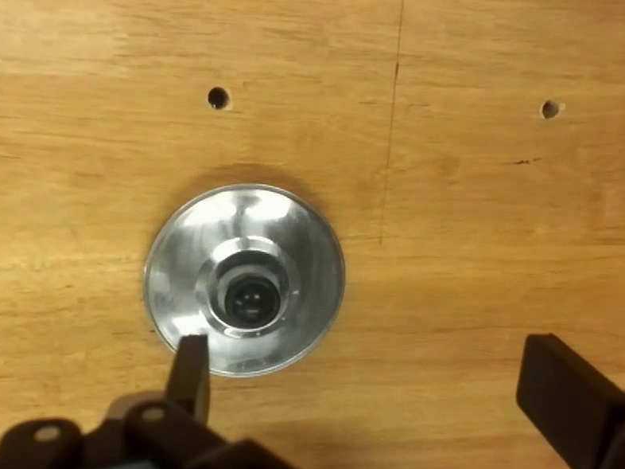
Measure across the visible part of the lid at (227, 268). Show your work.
Actual size ~ 9.3 cm
Edge pixels: (160, 230), (329, 327)
Size in pixels = sqrt((329 - 160)**2 + (327 - 230)**2) = 195 px
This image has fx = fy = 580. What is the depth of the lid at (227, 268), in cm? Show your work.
Distance from the camera = focal length * actual size / size in pixels = 580 * 9.3 / 195 = 27.7 cm
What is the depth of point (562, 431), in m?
0.140
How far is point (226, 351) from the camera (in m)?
0.276
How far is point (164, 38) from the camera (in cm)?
24.2
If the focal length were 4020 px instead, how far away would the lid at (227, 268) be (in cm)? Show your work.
Distance from the camera = focal length * actual size / size in pixels = 4020 * 9.3 / 195 = 191.7 cm
